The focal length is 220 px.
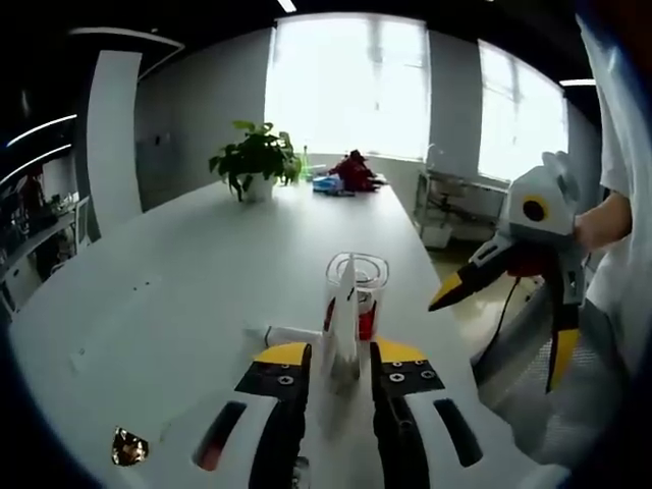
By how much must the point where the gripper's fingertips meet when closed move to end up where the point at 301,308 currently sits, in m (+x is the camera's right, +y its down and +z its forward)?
(-0.044, 0.050, 0.204)

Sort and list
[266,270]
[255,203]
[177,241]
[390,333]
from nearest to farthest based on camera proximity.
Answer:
[390,333], [266,270], [177,241], [255,203]

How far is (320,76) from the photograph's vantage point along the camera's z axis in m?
1.82

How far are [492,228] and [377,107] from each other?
1.94 meters

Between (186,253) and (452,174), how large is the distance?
2.44 metres

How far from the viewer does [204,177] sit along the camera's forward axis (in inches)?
92.11

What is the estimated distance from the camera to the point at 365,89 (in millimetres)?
1843

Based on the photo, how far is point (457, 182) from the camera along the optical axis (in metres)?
1.79

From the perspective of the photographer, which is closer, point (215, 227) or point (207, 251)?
point (207, 251)

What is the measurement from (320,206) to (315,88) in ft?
6.19

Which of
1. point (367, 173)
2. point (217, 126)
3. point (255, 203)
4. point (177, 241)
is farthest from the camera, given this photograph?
point (217, 126)

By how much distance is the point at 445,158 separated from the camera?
1958mm

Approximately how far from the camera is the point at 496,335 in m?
0.21

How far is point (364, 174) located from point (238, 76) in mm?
2152

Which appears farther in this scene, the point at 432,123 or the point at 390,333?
the point at 432,123

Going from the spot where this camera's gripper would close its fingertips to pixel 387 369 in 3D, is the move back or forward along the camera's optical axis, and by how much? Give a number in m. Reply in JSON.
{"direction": "back", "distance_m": 0.046}

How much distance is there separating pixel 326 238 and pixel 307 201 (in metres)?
0.37

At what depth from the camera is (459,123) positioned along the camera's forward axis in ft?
5.78

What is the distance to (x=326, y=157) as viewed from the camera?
7.149ft

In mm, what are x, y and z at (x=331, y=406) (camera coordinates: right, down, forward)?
(1, 176, 185)

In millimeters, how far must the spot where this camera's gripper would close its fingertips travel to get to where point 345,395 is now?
142

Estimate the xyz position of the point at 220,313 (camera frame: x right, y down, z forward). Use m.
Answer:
(-0.176, 0.110, 0.300)

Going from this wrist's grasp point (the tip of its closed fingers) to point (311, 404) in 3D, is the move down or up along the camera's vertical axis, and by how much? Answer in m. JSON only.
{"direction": "down", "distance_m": 0.124}

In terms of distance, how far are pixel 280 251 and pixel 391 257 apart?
0.26m

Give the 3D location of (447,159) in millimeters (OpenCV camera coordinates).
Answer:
(1265, -916, 1958)

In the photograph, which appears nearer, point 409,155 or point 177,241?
point 177,241

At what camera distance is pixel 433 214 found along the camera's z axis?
6.639 feet
